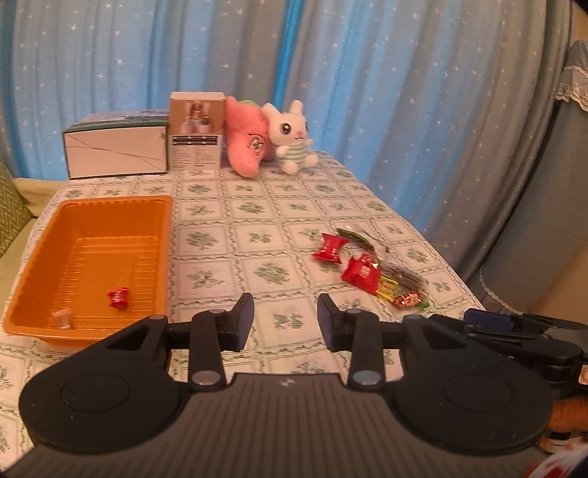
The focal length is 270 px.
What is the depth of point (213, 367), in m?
0.06
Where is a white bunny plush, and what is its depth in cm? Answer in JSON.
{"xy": [289, 131], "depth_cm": 65.7}
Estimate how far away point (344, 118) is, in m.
0.93
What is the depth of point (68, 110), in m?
0.76
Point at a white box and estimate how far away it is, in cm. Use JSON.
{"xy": [113, 143], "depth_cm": 52.8}
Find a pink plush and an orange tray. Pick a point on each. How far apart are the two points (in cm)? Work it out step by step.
Pink plush: pixel (246, 121), depth ≈ 65.1 cm
Orange tray: pixel (94, 246), depth ≈ 38.6 cm
Gap across the image ≈ 37.8 cm
Depth gap = 65.1 − 38.6 = 26.5 cm
Total distance = √(gap across the image² + depth gap²) = √(37.8² + 26.5²) = 46.2 cm
